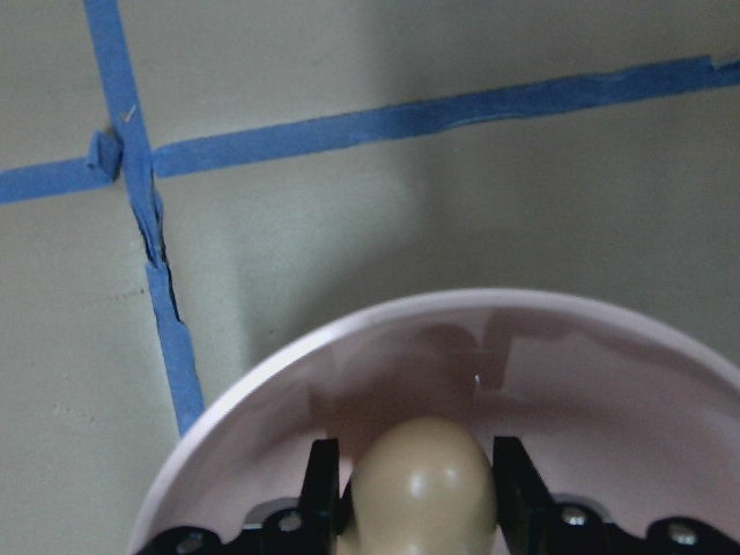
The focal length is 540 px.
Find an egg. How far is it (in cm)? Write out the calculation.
Pixel: (422, 480)
Edge pixels: (352, 486), (493, 486)
Apparent size = 493 - 352 = 141 px
Real size ≈ 3.5 cm
Depth = focal length × real size / apparent size = 540 × 3.5 / 141 = 13.4 cm
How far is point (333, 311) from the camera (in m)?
0.170
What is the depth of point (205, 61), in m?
0.159
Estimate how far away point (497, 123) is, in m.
0.162
